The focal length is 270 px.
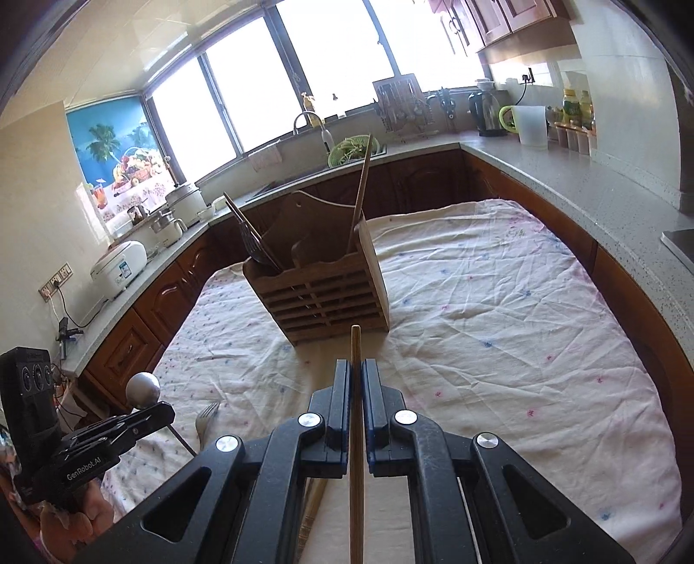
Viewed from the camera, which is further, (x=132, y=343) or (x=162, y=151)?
(x=162, y=151)

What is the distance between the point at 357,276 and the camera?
0.942ft

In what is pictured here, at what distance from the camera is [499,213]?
446 millimetres

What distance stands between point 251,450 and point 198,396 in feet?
1.18

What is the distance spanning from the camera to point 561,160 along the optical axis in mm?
508

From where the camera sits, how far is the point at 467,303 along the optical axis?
1.047 ft

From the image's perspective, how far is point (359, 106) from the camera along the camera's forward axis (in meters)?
1.46

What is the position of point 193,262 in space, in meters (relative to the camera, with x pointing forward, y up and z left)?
(1.247, 0.189, 0.854)

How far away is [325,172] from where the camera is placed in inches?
46.11

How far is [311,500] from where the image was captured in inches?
7.41

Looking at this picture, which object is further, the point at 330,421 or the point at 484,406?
the point at 484,406

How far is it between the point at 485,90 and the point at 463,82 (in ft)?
0.53

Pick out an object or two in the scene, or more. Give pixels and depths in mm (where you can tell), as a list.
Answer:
- wooden holder (325, 295): 309 mm
- wooden chopstick (356, 434)

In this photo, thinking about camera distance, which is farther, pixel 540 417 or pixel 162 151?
pixel 162 151

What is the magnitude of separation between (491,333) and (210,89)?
2.41m

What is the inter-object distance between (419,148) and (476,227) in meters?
0.80

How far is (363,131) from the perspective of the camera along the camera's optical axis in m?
1.45

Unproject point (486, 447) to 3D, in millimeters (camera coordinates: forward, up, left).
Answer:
(61, -43, -39)
